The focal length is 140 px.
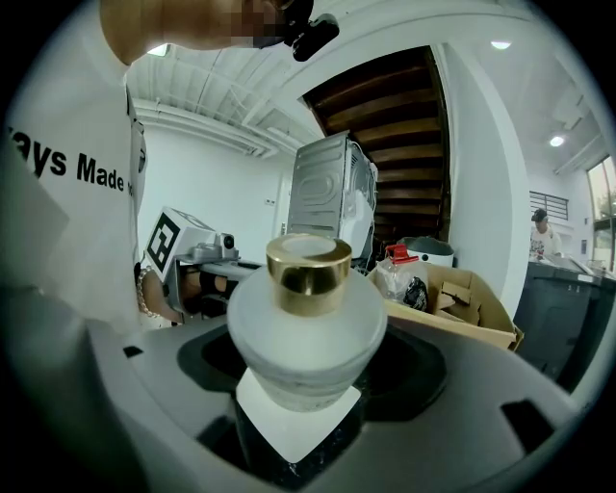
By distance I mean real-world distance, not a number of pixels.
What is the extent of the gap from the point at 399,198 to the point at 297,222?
4.950 ft

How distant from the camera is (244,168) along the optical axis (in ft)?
6.961

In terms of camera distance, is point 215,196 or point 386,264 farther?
point 215,196

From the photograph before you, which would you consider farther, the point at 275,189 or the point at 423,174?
the point at 275,189

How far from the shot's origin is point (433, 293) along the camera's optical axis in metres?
0.668

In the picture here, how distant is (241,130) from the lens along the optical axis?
1.578 m

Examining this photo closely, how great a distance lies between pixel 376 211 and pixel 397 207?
0.321 m

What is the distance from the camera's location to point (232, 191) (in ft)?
6.705

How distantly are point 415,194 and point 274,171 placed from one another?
2.320 meters

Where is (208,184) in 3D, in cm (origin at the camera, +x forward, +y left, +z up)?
(177.4, 145.2, 85.1)

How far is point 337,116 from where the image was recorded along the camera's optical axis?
1.278 metres

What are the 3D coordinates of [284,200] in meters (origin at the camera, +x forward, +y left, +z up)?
(2.769, 0.487, 0.837)

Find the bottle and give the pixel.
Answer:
(306,326)

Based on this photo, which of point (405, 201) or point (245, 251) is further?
point (245, 251)

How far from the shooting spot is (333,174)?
0.853 m

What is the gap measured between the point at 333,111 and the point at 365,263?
1.609 m

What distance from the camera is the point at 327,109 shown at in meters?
1.236

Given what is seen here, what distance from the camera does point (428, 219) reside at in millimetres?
1723
